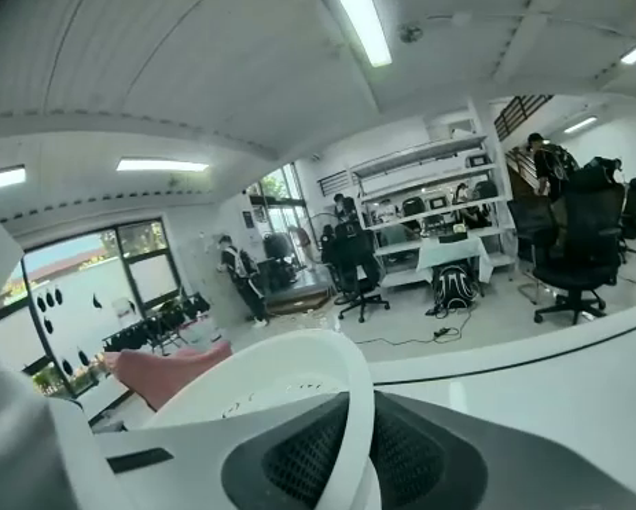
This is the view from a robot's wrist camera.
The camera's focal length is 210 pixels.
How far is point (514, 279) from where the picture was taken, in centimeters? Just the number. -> 179.1
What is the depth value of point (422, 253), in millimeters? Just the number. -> 2025
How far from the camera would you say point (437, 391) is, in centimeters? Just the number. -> 19.1
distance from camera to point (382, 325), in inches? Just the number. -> 80.6
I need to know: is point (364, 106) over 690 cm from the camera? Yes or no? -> No.
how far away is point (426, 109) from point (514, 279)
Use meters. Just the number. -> 2.927
